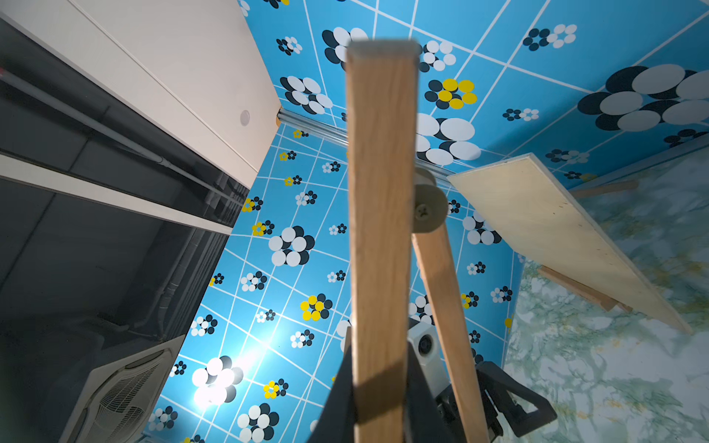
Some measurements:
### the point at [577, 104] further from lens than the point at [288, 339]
No.

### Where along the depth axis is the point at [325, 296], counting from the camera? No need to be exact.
0.80 m.

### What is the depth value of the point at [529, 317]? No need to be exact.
0.65 m.

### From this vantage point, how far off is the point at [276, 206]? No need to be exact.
0.84 m.

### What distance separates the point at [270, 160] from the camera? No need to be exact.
0.87 m.

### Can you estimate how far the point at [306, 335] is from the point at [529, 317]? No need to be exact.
0.64 m.

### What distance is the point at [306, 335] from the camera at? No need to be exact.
0.78 m.

